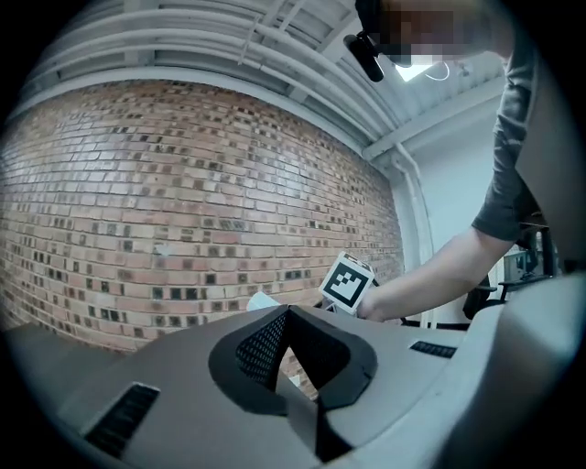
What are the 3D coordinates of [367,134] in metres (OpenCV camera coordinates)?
(0.901, -1.186, 1.332)

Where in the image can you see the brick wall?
(137, 201)

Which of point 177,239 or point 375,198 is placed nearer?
point 177,239

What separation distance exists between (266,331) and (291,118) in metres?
1.40

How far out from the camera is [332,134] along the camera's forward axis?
1278 millimetres

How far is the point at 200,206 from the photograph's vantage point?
551mm

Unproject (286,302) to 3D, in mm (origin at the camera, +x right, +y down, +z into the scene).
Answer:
(-33, 367, 680)

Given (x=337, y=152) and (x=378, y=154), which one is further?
(x=378, y=154)

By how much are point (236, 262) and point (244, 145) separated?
669mm

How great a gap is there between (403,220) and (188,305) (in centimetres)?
257.9

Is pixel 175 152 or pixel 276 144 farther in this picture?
pixel 276 144

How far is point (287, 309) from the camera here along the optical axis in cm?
9.9

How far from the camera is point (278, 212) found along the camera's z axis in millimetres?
760

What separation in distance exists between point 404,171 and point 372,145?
0.62 metres

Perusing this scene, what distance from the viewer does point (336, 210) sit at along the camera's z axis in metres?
1.03

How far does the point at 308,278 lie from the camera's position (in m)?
0.78

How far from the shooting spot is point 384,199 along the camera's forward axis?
1666 millimetres

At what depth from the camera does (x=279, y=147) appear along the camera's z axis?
858 millimetres
